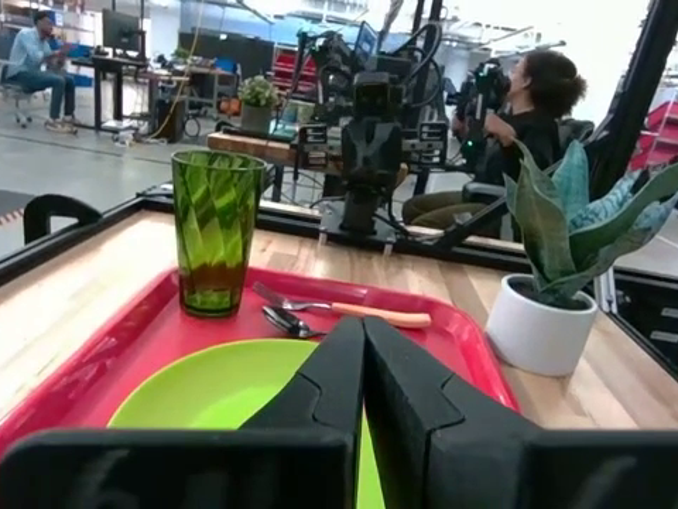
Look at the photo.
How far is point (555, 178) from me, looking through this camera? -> 501 mm.
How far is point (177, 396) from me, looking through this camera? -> 335 mm.
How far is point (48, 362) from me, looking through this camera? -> 366 mm.
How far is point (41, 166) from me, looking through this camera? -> 4020 mm.
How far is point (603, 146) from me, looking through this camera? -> 706 mm.
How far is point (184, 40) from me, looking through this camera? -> 5352 mm.
